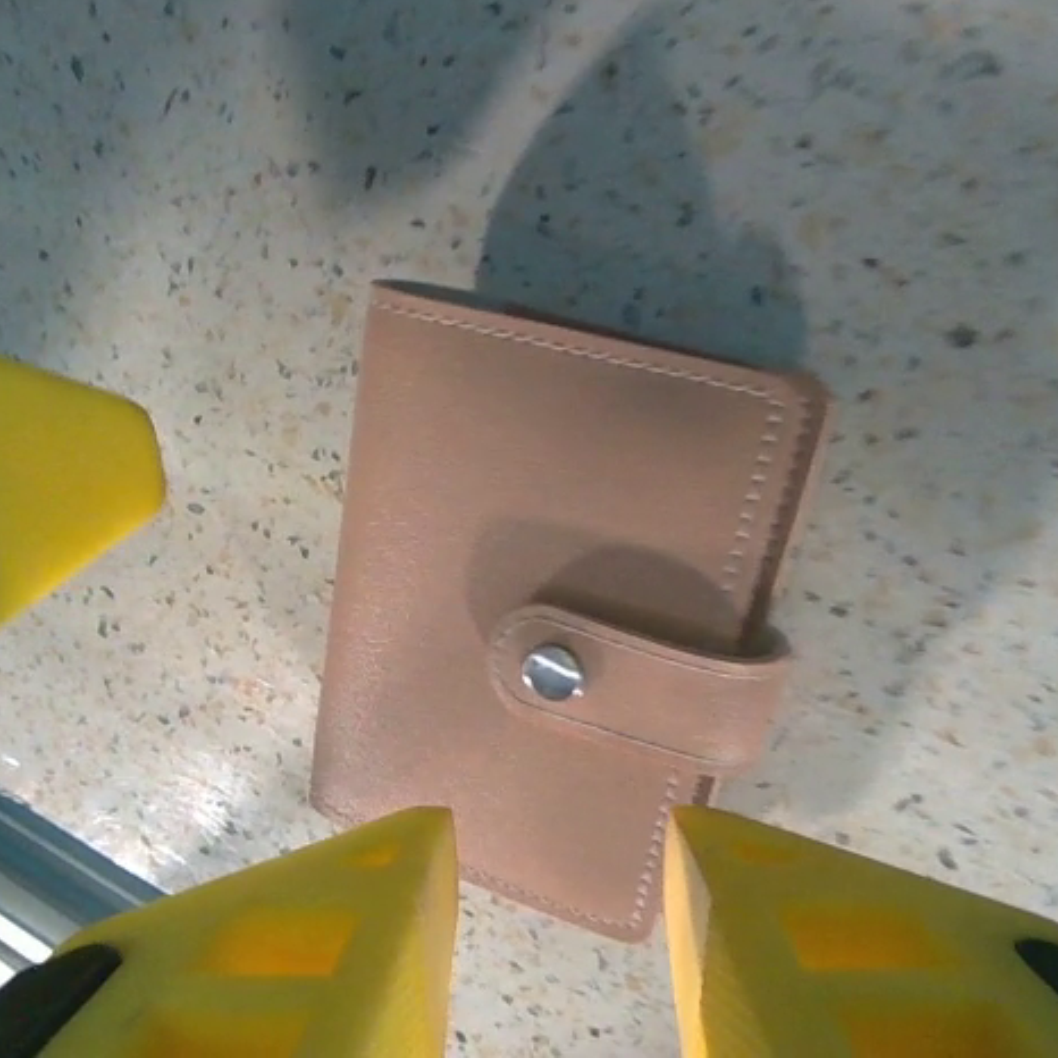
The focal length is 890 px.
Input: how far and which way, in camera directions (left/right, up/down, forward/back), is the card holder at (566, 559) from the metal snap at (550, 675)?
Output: Right by 0.2 cm, up by 1.8 cm, back by 0.2 cm
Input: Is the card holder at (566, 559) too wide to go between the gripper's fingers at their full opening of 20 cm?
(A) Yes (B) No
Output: B
